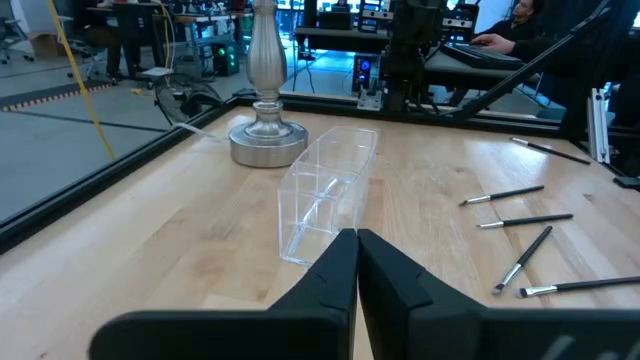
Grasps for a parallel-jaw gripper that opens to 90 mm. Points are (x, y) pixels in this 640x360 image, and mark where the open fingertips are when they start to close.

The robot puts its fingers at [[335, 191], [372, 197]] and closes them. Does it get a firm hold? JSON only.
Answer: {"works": true}

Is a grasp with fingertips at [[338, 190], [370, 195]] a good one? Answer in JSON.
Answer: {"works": true}

